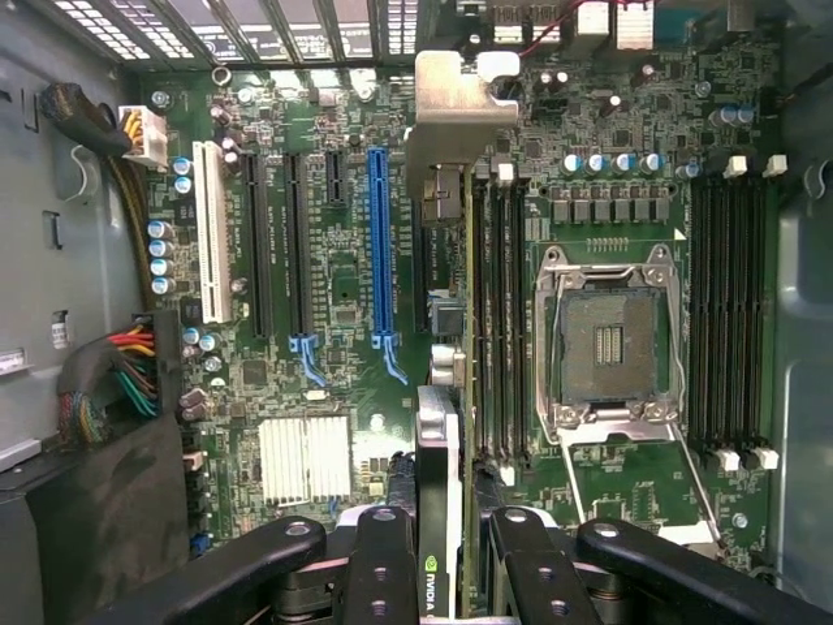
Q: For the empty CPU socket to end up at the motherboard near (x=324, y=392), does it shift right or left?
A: left
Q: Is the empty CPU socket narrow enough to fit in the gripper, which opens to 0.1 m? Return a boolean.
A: true
